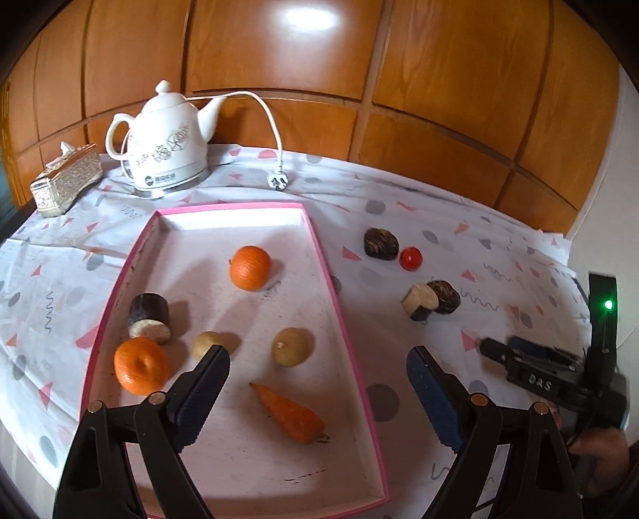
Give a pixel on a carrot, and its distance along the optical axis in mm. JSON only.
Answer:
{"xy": [288, 414], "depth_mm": 128}

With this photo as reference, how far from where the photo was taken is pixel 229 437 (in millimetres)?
124

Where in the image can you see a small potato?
(206, 344)

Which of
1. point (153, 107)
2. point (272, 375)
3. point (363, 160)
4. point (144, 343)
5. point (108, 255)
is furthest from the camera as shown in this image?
point (363, 160)

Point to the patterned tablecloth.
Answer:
[60, 256]

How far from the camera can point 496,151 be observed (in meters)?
0.381

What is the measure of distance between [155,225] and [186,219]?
0.040 metres

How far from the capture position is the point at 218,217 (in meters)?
0.266

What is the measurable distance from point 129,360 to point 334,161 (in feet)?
1.449

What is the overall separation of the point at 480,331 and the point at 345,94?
44.3 centimetres

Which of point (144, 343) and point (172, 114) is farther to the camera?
point (172, 114)

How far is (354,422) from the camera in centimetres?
13.9

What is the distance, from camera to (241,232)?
10.67 inches

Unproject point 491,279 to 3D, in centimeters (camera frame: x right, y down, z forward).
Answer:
(26.8, 0.2, 30.7)

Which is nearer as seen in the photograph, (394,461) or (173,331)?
(394,461)

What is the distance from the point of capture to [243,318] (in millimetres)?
191

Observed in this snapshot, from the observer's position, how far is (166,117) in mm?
258

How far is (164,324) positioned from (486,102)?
0.619 m

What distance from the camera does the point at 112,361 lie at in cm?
13.3

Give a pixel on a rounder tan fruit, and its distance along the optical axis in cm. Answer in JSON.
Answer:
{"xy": [292, 346], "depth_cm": 15.7}

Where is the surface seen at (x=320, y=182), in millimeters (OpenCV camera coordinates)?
(7, -170, 411)
